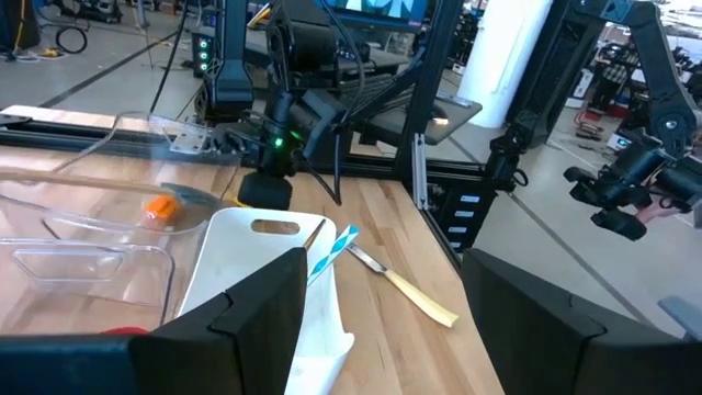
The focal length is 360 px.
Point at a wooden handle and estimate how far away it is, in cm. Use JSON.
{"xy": [442, 316], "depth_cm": 42.1}
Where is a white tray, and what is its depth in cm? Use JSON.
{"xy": [239, 248], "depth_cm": 42.0}
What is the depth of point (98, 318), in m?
0.341
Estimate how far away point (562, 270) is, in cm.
218.0
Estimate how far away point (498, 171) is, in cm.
78.8
